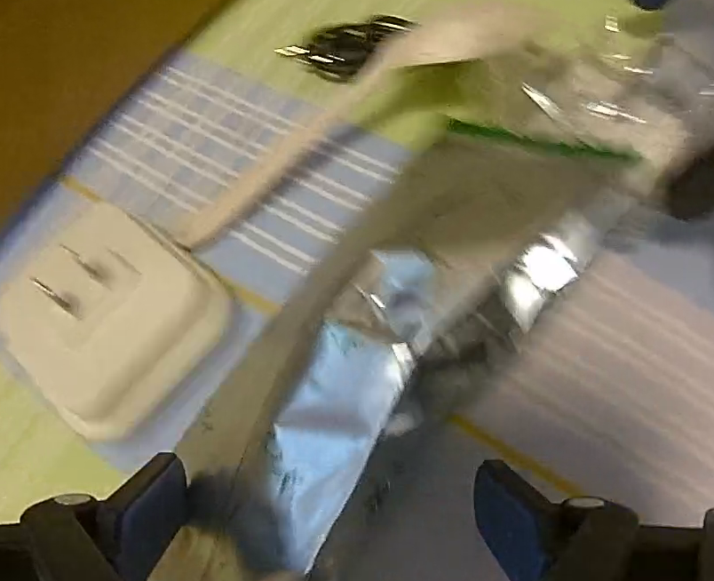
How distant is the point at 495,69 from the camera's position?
208 mm

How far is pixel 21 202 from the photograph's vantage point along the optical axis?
22.5cm

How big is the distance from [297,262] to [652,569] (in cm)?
14.8

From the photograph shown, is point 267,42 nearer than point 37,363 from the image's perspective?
No

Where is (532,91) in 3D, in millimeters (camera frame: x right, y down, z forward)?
(57, -64, 203)

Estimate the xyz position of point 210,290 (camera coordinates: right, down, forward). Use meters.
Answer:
(-0.045, 0.000, 0.203)

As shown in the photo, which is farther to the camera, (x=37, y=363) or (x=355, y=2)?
(x=355, y=2)

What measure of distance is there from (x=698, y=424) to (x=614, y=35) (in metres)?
0.158

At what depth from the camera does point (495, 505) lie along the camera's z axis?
0.387 ft

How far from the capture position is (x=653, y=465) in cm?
17.4

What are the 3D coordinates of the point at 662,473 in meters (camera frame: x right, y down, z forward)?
(0.089, 0.052, 0.173)

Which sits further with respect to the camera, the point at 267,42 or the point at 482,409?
the point at 267,42

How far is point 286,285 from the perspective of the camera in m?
0.206

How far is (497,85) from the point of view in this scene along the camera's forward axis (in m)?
0.208

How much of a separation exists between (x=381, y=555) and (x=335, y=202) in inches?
4.41

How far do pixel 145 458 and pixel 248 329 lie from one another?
5.1cm

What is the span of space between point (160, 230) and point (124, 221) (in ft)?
0.044

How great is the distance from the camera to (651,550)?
0.274 ft

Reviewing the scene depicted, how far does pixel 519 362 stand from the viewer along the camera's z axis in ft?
0.624

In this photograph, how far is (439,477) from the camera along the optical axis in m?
0.179

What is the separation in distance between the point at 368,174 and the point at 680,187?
0.337 ft
